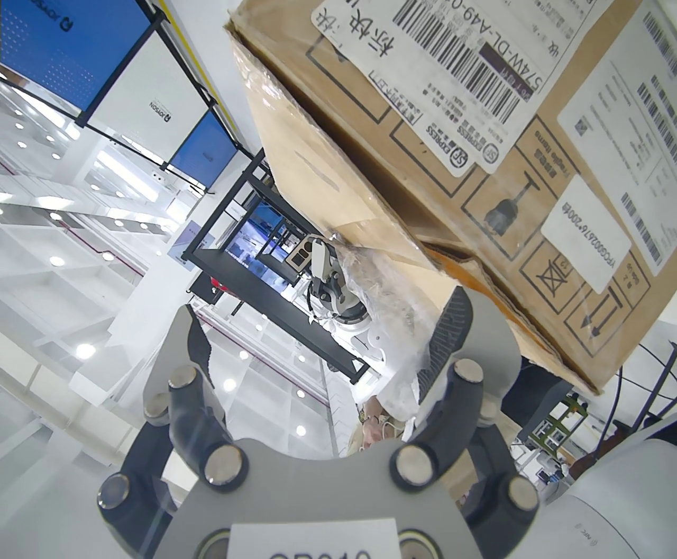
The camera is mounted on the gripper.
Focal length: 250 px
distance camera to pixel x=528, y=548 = 36.5 centimetres
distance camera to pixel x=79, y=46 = 145.3 centimetres
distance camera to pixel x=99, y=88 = 175.7 centimetres
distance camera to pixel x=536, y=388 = 78.9 centimetres
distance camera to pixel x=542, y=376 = 78.5 centimetres
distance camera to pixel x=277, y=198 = 83.9 centimetres
